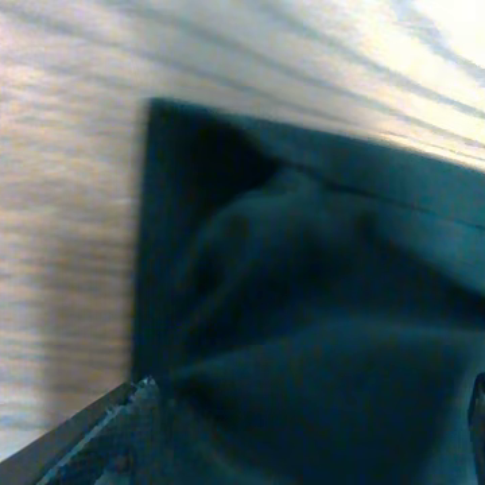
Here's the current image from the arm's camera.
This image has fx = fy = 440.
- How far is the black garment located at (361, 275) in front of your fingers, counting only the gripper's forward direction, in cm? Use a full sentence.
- The approach depth from the fingertips to the black garment located at (361, 275) is about 5.5 centimeters.
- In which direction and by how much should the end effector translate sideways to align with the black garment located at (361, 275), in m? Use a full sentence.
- To line the gripper up with the black garment located at (361, 275), it needs to move 0.019 meters to the right.
